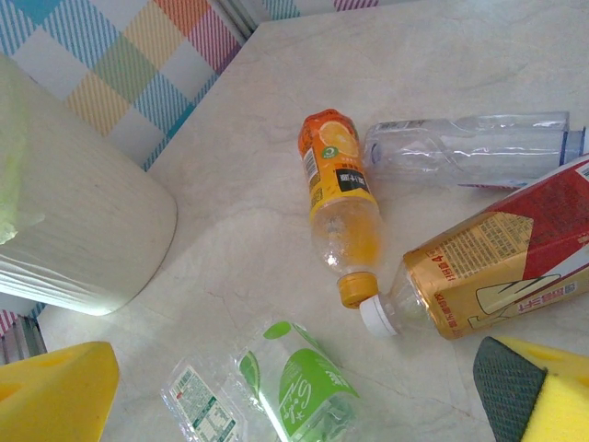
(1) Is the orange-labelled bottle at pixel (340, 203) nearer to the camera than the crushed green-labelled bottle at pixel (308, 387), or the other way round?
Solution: the crushed green-labelled bottle
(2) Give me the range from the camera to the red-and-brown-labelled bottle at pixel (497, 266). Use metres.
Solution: 0.210 m
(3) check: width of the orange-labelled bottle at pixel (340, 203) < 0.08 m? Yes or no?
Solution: yes
